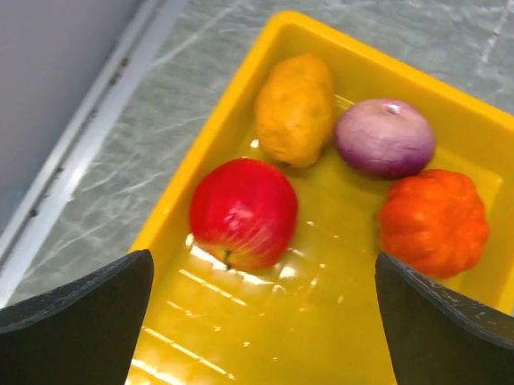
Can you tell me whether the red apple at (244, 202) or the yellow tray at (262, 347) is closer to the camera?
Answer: red apple
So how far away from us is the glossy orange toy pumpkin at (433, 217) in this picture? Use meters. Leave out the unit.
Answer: 0.259
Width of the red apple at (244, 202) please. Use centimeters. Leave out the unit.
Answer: 7.1
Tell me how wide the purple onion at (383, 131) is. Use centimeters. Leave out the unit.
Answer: 7.2
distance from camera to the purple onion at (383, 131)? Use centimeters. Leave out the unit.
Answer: 27.3
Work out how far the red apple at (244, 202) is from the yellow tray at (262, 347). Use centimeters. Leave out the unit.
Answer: 12.5
